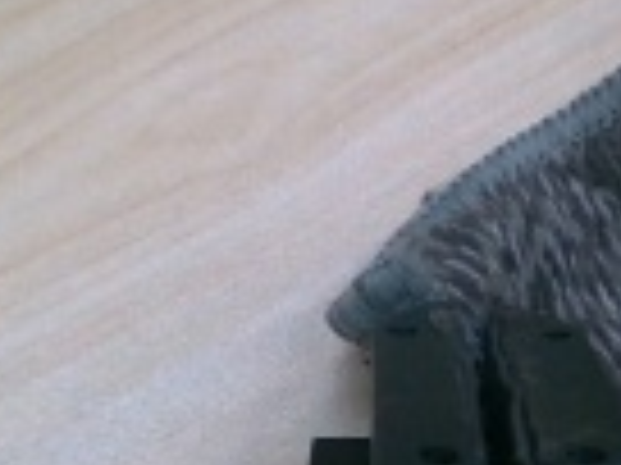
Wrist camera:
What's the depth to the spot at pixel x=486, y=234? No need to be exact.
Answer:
About 11 cm.
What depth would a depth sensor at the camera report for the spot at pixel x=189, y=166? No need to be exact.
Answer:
About 14 cm.
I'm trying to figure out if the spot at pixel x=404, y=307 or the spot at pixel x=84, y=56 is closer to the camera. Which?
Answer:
The spot at pixel x=404, y=307.
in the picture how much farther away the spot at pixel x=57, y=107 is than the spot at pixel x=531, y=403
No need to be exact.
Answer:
About 6 cm.
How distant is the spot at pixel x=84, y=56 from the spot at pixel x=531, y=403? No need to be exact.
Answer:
About 9 cm.
